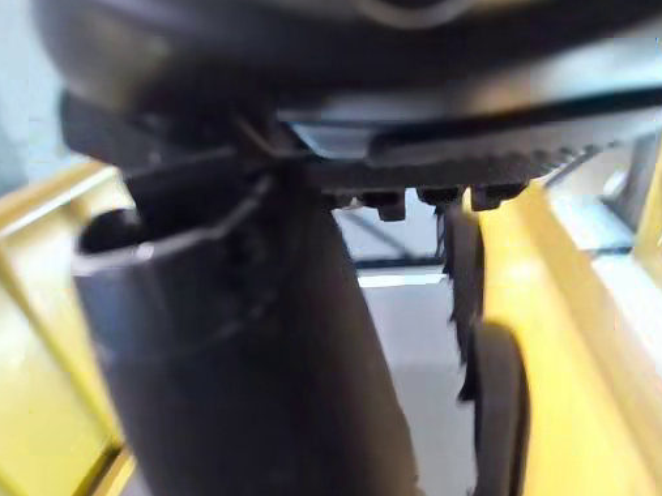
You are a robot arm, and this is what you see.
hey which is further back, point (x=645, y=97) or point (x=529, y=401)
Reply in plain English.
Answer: Farther: point (x=529, y=401)
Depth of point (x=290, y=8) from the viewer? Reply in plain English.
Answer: It's 1.8 inches away.
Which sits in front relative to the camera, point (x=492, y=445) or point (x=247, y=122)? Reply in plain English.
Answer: Point (x=247, y=122) is closest.
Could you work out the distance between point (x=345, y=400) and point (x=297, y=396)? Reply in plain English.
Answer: That's roughly 0.4 inches.
